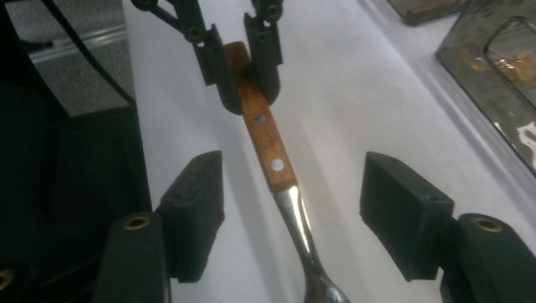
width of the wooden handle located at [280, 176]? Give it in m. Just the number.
0.013
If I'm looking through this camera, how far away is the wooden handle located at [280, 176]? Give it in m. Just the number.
0.125
